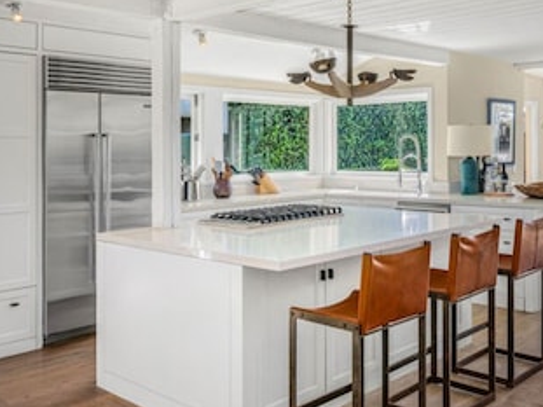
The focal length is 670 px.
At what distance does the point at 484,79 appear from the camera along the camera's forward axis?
6663 mm

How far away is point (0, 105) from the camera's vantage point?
4189 millimetres

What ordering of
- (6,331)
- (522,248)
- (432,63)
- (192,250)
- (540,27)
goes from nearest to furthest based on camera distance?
(192,250), (522,248), (6,331), (540,27), (432,63)

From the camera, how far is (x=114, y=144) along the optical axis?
4.67 m

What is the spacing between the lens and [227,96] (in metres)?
6.50

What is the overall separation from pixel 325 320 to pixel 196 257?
695 millimetres

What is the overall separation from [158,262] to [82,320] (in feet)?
5.53

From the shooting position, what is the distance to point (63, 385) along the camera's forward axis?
3.75m

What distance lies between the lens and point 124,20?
4.49 m

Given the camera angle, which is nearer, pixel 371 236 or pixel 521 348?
pixel 371 236

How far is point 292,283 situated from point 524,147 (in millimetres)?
6176

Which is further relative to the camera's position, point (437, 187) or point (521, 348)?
point (437, 187)

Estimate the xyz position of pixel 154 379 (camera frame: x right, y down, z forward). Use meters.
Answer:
(-0.57, 0.86, 3.32)

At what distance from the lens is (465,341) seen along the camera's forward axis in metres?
4.36

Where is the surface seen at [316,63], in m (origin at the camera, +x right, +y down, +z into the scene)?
(0.24, -0.74, 3.49)

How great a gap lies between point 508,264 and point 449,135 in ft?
7.73

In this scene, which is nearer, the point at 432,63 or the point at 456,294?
the point at 456,294

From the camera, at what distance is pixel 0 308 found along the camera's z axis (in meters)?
4.26

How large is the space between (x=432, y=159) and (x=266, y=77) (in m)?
1.81

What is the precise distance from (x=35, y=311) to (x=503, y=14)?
376 cm

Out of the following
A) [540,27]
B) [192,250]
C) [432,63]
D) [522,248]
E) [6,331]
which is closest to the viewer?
[192,250]

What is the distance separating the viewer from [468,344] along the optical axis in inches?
171

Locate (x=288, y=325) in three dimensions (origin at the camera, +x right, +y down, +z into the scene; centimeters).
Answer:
(8, 55, 299)
